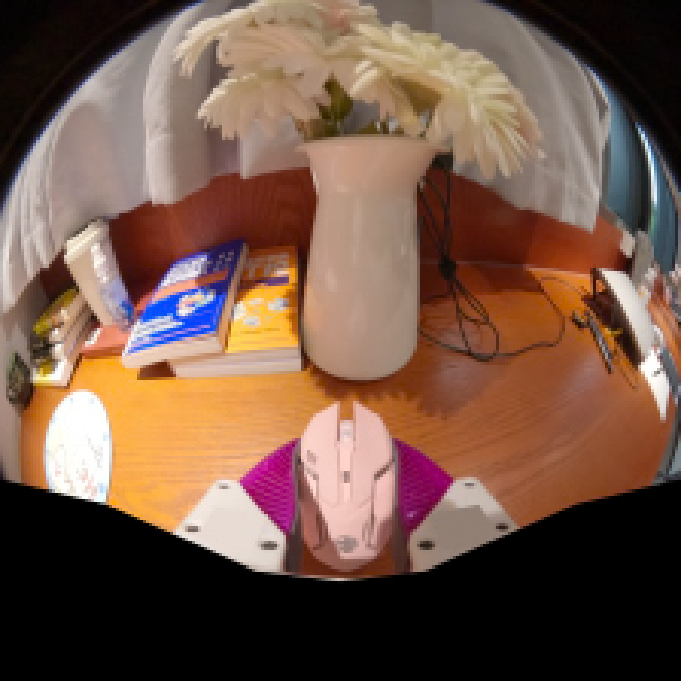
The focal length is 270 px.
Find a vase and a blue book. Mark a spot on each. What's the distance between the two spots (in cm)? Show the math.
Vase: at (360, 305), depth ≈ 21.4 cm
Blue book: at (186, 314), depth ≈ 25.4 cm
Gap across the image ≈ 18.3 cm
Depth gap = 25.4 − 21.4 = 4.0 cm
Straight-line distance = √(gap across the image² + depth gap²) = √(18.3² + 4.0²) = 18.7 cm
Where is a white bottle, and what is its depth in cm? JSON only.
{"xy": [117, 311], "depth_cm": 25.6}
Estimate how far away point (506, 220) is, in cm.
39.0
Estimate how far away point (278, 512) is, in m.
0.08
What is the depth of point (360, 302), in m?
0.21
